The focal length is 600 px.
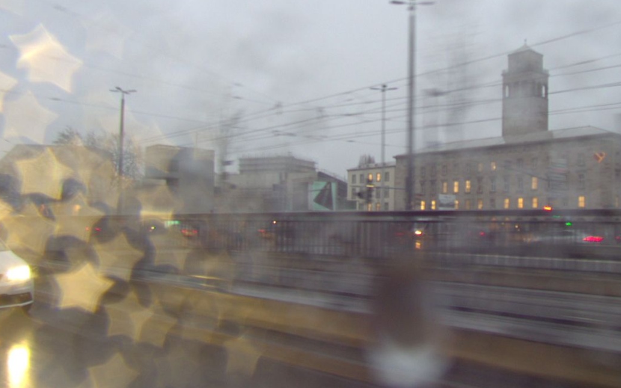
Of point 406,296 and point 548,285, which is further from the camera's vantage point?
point 406,296

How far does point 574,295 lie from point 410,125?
25.9 m

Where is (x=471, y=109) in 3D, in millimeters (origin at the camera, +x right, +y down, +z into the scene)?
(3774, -1910, 13666)

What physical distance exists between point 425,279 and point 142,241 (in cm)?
581

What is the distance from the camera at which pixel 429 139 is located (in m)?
15.9

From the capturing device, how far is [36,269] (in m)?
13.4

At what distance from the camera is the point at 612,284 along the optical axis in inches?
376

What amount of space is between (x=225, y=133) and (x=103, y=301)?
12021 millimetres

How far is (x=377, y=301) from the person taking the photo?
530 inches

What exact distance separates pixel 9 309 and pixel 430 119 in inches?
416

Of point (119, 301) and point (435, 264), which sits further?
point (435, 264)

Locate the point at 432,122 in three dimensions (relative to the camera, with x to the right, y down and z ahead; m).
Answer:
(2.89, -1.64, 13.87)

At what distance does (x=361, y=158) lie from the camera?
107 ft

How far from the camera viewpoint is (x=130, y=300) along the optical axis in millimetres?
9922

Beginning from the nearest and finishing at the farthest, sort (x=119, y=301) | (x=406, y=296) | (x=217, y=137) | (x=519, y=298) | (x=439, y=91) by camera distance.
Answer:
1. (x=119, y=301)
2. (x=519, y=298)
3. (x=406, y=296)
4. (x=439, y=91)
5. (x=217, y=137)

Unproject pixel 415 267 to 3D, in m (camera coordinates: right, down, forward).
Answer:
(2.69, 1.80, 14.93)

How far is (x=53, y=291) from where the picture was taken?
12221 millimetres

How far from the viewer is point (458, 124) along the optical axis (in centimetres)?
1399

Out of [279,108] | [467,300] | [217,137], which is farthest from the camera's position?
[279,108]

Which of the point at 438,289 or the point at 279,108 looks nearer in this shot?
the point at 438,289

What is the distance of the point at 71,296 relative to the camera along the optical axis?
11051 mm

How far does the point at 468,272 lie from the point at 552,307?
6.33ft

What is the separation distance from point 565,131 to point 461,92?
34514 millimetres
